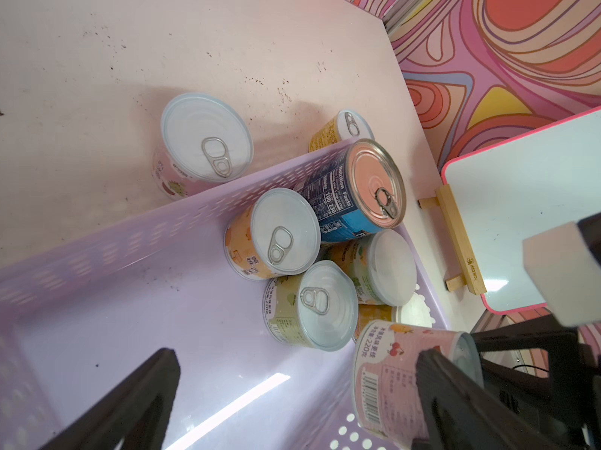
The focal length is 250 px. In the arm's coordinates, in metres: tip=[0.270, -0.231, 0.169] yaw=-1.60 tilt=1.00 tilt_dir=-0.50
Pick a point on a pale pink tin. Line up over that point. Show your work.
Pale pink tin: pixel (204, 143)
Spot straight below the gripper: (191, 343)
Error right in the image ≈ -0.026 m (measured in the arm's xy plane; from this camera angle, the point appears right of the landing spot)
Error up in the image ≈ 0.141 m
Image right, in the arm's axes = (cos(yaw), sin(yaw)) = (cos(-1.60), sin(-1.60)) = (-0.029, -1.000)
Image up, in the arm's axes = (-sin(yaw), cos(yaw)) = (1.000, -0.029)
Move = error right × image right + error up × image up = -0.026 × (-0.029, -1.000) + 0.141 × (1.000, -0.029) = (0.142, 0.022) m
Goal = tip + move = (0.270, -0.231) + (0.142, 0.022) = (0.412, -0.209) m
Length of the move = √(0.142² + 0.022²) = 0.144 m
Lined up to begin with (within 0.02 m)? 0.144 ≥ 0.02, so no
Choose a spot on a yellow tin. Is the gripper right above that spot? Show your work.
Yellow tin: pixel (343, 128)
Spot straight below the gripper: (191, 343)
Error right in the image ≈ 0.134 m
Error up in the image ≈ 0.231 m
Image right, in the arm's axes = (cos(yaw), sin(yaw)) = (cos(-1.60), sin(-1.60)) = (-0.029, -1.000)
Image up, in the arm's axes = (-sin(yaw), cos(yaw)) = (1.000, -0.029)
Move = error right × image right + error up × image up = 0.134 × (-0.029, -1.000) + 0.231 × (1.000, -0.029) = (0.227, -0.141) m
Goal = tip + move = (0.270, -0.231) + (0.227, -0.141) = (0.497, -0.372) m
Length of the move = √(0.227² + (-0.141)²) = 0.267 m
Lined up (within 0.02 m)? 0.267 ≥ 0.02, so no
